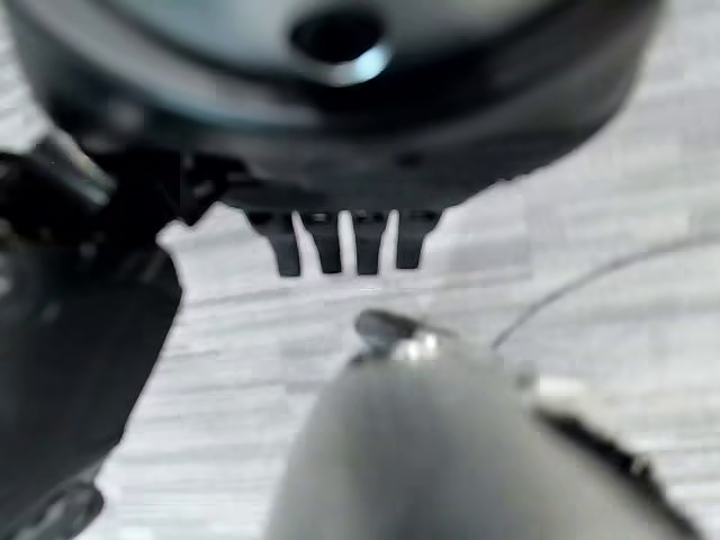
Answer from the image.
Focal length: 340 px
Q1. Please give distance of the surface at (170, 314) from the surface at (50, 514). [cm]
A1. A string stretched from the surface at (170, 314) to the surface at (50, 514) would measure 6.7 centimetres.

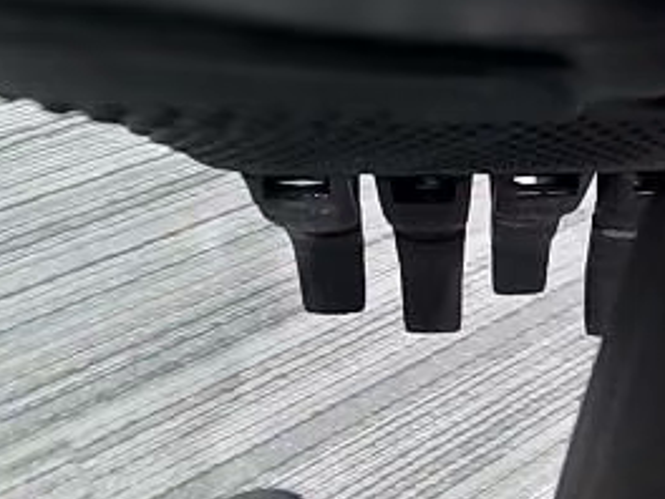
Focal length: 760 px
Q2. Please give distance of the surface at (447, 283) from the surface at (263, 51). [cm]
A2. A string stretched from the surface at (447, 283) to the surface at (263, 51) would measure 11.1 centimetres.

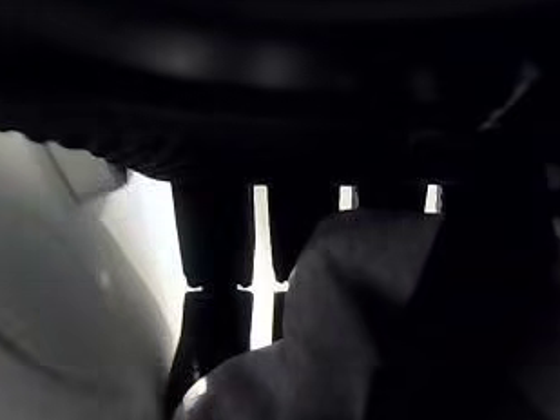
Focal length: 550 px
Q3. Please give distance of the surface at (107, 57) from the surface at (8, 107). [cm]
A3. A string stretched from the surface at (107, 57) to the surface at (8, 107) would measure 2.1 centimetres.

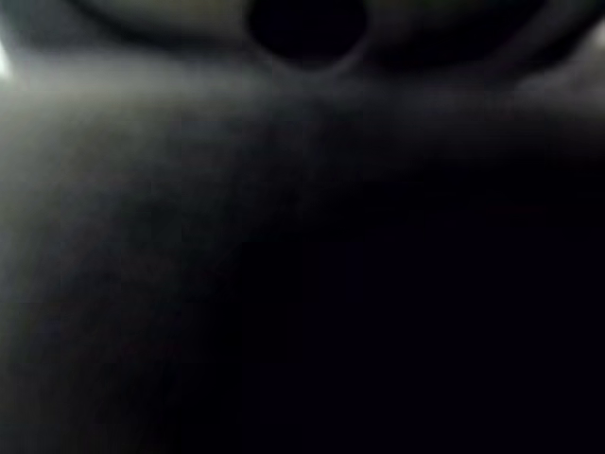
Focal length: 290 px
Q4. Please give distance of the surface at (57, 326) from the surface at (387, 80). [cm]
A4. A string stretched from the surface at (57, 326) to the surface at (387, 80) would measure 6.0 centimetres.

